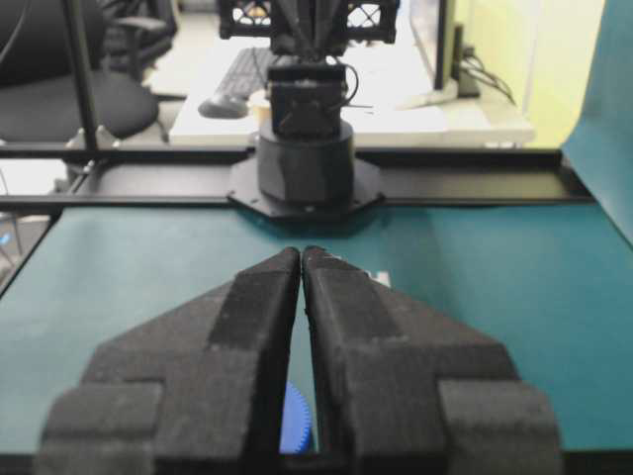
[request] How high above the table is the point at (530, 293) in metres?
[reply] 0.000 metres.
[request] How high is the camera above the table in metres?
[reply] 0.350 metres.
